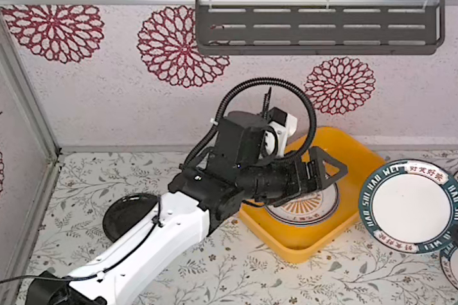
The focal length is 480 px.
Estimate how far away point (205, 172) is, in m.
0.665
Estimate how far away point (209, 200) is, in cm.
59.7
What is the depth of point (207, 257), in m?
1.038
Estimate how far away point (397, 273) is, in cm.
101.2
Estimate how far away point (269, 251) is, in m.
1.047
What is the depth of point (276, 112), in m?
0.759
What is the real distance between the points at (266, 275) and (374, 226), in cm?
28.4
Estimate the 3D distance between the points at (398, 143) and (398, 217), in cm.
49.5
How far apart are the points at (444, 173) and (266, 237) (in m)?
0.366
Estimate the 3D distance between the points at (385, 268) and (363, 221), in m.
0.242
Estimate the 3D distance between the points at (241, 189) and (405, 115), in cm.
73.7
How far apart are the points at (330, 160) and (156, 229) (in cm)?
30.5
